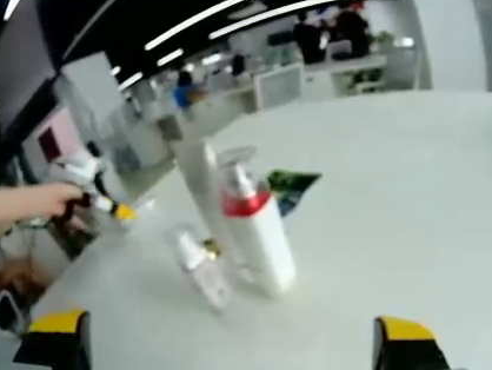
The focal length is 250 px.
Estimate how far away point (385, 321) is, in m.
0.082
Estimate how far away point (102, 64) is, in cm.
375.5
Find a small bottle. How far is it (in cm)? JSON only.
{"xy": [250, 207], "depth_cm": 20.9}
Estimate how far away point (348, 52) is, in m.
2.951
